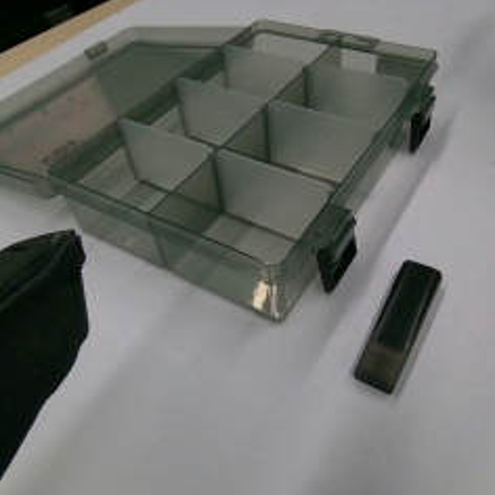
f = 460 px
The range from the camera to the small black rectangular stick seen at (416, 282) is 20.0 cm.
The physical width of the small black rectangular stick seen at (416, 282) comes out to 1.7 cm.
